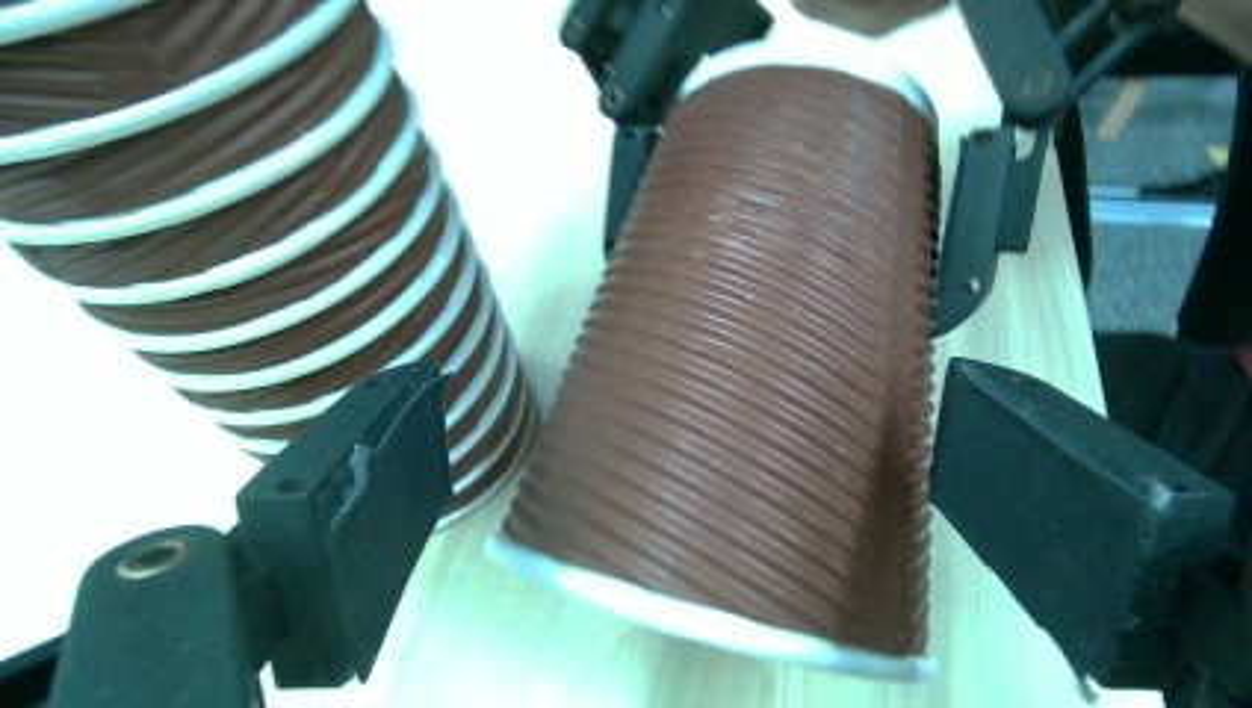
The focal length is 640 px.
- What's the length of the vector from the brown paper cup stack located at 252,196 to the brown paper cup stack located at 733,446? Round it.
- Roughly 10 centimetres.
